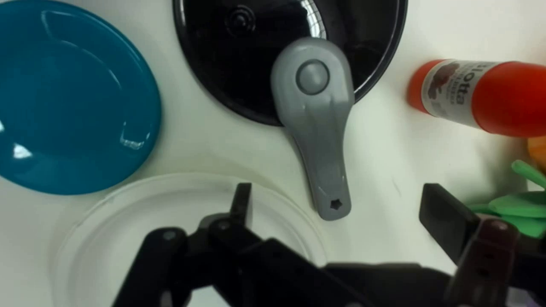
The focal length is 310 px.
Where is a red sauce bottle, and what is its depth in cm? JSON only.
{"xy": [503, 98], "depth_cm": 12.6}
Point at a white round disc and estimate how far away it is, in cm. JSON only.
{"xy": [170, 204], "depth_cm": 19.2}
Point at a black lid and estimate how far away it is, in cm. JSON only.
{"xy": [251, 59], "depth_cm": 16.6}
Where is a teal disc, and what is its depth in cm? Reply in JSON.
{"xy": [76, 102], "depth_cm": 16.4}
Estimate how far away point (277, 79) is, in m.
0.161
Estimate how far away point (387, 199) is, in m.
0.217
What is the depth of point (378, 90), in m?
0.189
